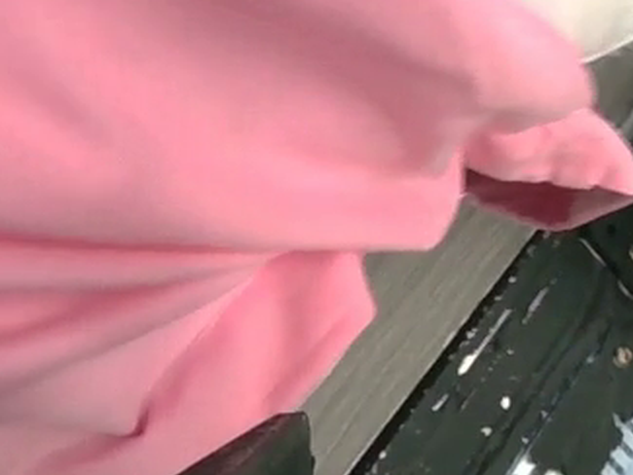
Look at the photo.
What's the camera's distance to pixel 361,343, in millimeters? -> Pixel 361,343 sits about 364 millimeters away.
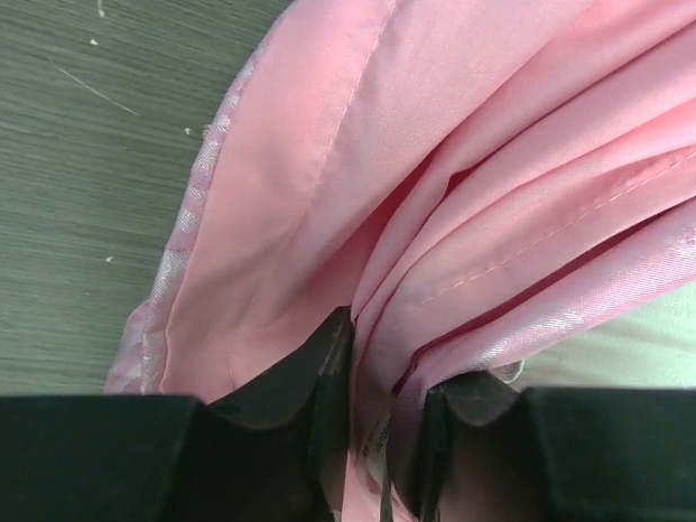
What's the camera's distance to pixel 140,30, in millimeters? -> Pixel 140,30 sits about 240 millimeters away.
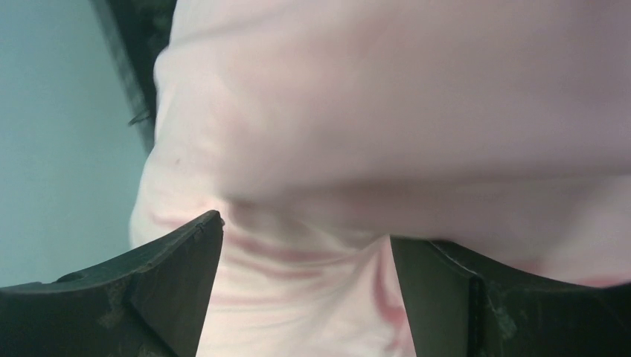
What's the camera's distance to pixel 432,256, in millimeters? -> Pixel 432,256 sits about 99 millimeters away.
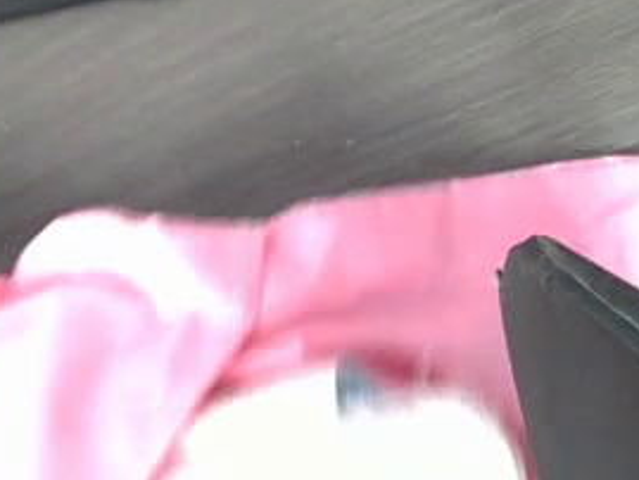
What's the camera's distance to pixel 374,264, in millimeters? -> Pixel 374,264 sits about 336 millimeters away.
